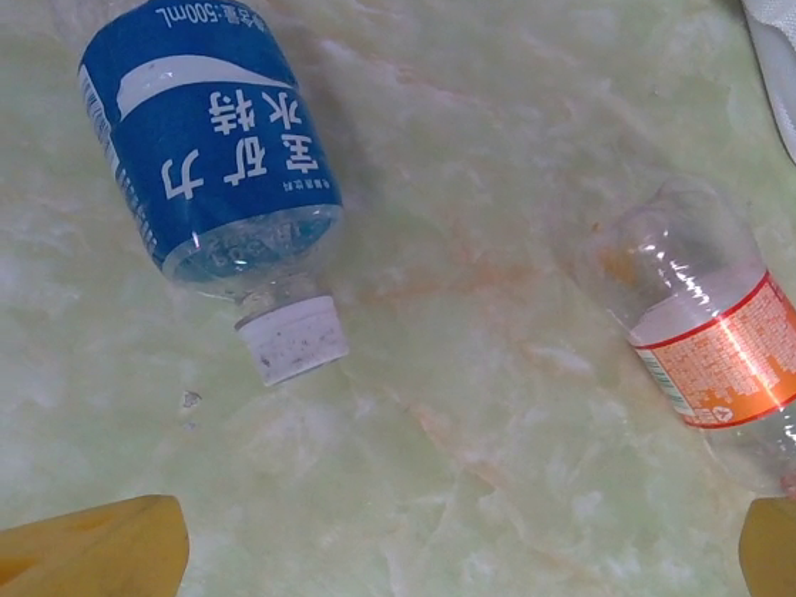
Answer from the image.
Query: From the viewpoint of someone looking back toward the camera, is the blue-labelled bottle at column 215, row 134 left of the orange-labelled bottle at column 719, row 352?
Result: no
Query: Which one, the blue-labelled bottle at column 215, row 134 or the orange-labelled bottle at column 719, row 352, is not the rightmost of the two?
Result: the blue-labelled bottle
